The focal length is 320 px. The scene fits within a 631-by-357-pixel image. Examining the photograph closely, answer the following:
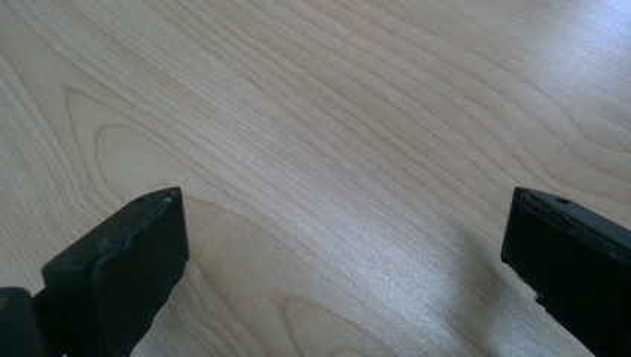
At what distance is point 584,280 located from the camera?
6.5cm

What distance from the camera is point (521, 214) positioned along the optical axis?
0.255 ft

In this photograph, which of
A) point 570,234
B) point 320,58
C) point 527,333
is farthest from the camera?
point 320,58

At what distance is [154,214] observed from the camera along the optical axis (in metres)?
0.072

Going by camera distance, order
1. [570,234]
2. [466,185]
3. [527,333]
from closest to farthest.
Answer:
[570,234] < [527,333] < [466,185]

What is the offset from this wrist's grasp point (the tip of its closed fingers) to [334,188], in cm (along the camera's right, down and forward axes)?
(-0.2, -0.3, 0.4)

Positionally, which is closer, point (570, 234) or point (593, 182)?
point (570, 234)

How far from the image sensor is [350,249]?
0.106 m

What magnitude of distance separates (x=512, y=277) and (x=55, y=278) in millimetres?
117

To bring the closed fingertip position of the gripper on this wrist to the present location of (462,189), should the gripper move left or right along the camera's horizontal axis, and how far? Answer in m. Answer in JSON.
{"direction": "right", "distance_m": 0.044}

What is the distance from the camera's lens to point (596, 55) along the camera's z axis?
14.4 centimetres

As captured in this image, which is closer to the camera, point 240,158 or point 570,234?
point 570,234

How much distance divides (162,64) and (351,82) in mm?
85

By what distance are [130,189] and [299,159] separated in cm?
6.2

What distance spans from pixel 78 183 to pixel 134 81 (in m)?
0.051

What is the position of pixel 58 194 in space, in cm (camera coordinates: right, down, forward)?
(-9.2, 0.6, 11.6)

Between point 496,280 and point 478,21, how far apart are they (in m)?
0.123

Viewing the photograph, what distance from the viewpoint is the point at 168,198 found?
7.8 cm

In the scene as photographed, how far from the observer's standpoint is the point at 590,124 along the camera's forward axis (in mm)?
127

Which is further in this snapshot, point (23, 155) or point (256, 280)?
point (23, 155)

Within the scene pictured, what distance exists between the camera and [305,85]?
5.44 inches

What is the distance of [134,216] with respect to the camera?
69 millimetres

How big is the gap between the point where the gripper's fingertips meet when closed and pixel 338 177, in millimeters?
9

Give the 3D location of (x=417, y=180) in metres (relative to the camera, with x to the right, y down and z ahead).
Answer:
(0.037, 0.001, 0.117)

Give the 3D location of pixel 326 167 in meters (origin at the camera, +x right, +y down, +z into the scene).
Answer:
(0.004, -0.004, 0.120)

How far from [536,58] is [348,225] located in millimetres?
117

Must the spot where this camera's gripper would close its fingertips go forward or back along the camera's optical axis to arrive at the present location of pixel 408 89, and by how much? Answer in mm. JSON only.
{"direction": "forward", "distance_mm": 24}
